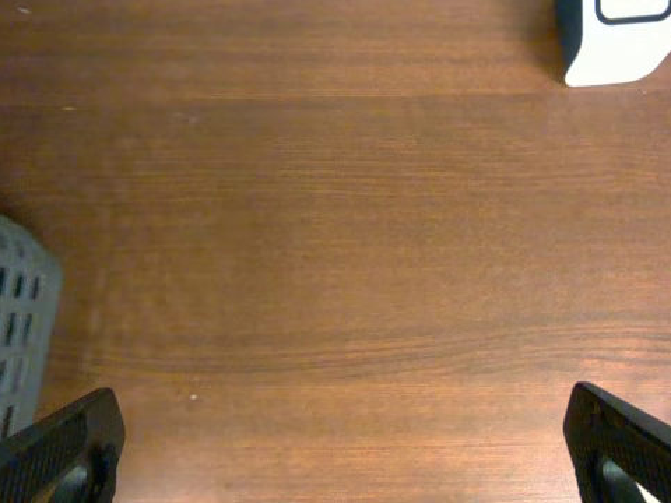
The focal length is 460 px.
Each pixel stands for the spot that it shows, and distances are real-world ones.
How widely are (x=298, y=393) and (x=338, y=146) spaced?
0.238 m

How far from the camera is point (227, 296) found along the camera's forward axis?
1.391 ft

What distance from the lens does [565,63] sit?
451 mm

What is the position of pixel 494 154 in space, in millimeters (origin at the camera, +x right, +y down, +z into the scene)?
(157, -96, 446)

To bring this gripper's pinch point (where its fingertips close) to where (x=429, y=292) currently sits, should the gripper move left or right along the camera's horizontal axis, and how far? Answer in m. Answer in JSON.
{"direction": "right", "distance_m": 0.086}

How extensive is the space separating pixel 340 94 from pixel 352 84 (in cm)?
1.7

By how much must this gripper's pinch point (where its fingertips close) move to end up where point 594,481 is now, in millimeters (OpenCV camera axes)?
(47, 10, -12)

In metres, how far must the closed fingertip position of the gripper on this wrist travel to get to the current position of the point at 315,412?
0.327

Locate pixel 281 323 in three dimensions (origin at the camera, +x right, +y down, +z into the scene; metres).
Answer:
(-0.049, 0.066, 0.418)

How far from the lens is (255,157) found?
17.71 inches

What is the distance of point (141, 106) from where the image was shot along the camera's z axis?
1.519ft

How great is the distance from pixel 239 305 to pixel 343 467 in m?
0.170

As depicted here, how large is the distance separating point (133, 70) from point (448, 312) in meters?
0.400

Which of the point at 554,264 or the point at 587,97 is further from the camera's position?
the point at 587,97

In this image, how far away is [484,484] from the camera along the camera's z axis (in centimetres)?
38.9

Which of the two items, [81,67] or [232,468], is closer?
[232,468]

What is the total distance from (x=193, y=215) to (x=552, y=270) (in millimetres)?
346

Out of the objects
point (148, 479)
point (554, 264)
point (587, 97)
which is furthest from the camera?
point (587, 97)

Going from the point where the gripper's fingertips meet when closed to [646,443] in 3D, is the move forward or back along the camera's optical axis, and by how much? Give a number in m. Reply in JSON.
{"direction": "back", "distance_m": 0.024}

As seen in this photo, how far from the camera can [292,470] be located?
394mm

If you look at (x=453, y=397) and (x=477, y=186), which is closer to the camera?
(x=453, y=397)

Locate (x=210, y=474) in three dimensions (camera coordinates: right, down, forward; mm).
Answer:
(-109, 194, 395)

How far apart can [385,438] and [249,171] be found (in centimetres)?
27.9

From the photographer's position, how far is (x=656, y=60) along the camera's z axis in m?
0.425

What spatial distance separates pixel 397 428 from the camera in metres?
0.399

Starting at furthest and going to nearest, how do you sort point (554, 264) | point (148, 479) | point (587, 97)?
point (587, 97), point (554, 264), point (148, 479)

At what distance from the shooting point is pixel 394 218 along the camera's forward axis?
1.428ft
